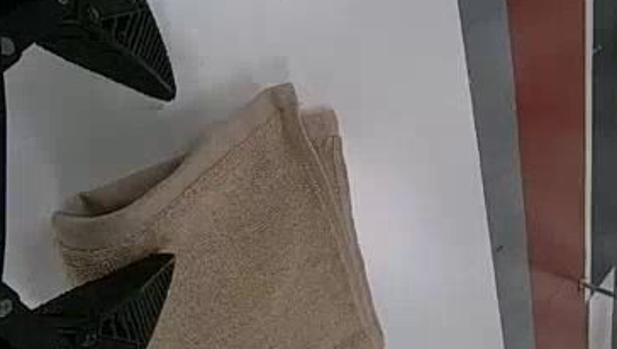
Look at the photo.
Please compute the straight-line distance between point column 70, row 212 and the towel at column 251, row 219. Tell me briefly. Around 9.7 cm, point to point.
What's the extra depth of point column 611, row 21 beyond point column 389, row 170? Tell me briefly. Around 209.1 cm deeper.
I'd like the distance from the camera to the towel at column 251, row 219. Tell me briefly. 23.2 cm.
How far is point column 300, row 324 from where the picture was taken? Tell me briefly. Estimated at 26.7 cm.
